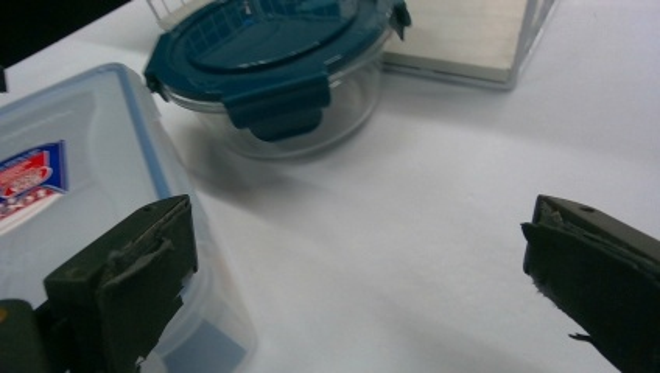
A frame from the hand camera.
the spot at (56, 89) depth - 196 mm
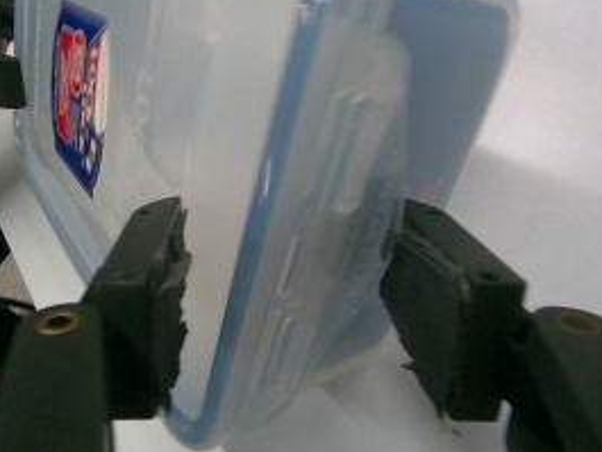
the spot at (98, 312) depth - 66 mm
